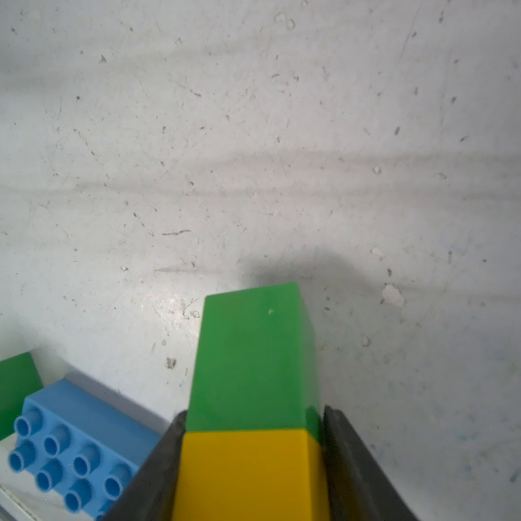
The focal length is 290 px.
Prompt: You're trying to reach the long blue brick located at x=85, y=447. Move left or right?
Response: left

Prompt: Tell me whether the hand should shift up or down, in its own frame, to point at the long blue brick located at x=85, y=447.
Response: down

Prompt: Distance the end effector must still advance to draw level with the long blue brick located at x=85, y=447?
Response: roughly 12 mm

